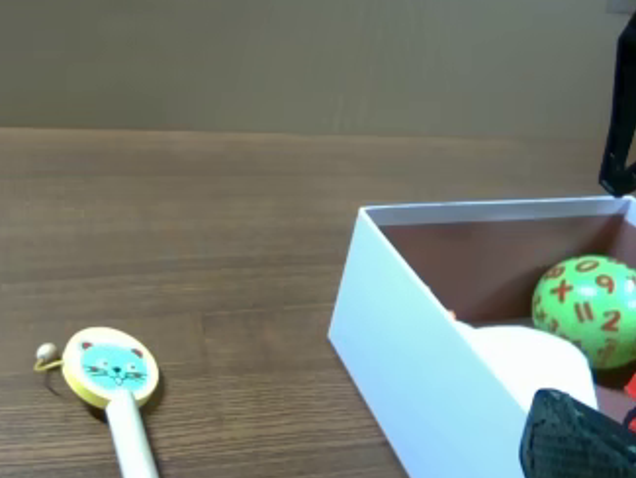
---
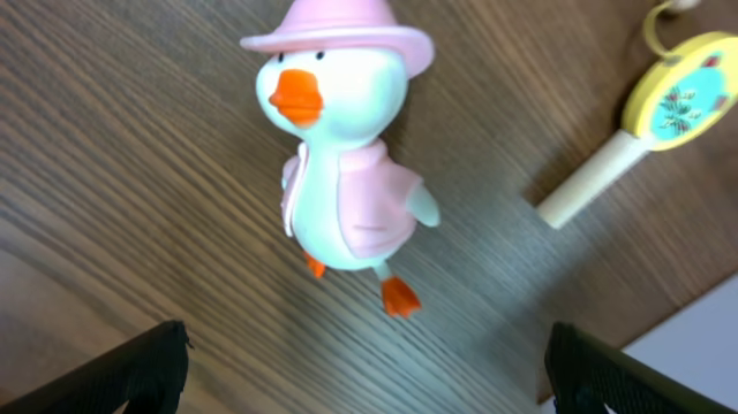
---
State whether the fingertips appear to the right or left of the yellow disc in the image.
left
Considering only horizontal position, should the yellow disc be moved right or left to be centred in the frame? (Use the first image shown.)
right
